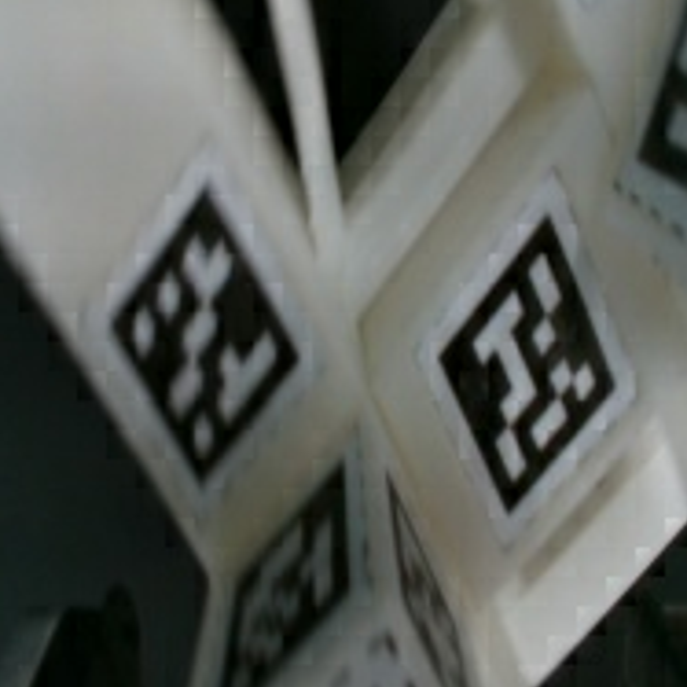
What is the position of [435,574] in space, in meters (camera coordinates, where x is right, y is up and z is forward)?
(0.014, -0.019, 0.086)

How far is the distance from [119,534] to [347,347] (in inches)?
5.25

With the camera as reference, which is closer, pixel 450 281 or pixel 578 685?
pixel 450 281

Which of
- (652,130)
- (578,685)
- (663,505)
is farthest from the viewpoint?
(578,685)

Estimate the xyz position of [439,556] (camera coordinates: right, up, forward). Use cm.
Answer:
(1.5, -1.9, 9.1)

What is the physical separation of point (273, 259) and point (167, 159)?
0.053 ft

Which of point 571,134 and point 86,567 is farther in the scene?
point 86,567

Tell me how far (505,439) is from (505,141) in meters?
0.025

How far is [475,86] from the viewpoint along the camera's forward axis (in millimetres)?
85

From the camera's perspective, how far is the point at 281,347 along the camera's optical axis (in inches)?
3.33

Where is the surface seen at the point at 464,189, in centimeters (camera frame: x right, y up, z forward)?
(1.8, 1.3, 8.7)

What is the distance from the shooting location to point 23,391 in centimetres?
17.8

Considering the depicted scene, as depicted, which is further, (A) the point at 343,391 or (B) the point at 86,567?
(B) the point at 86,567

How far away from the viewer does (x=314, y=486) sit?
0.087m

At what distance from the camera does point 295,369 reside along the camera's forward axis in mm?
85

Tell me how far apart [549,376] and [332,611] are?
0.040 meters

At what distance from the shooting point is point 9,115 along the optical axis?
78mm

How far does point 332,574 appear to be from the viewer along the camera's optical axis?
7.2 centimetres

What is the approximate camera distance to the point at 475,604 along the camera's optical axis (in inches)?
3.76

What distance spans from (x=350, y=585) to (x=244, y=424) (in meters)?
0.026

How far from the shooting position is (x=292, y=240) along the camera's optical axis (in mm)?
84

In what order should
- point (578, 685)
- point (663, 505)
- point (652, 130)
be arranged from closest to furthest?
point (652, 130), point (663, 505), point (578, 685)
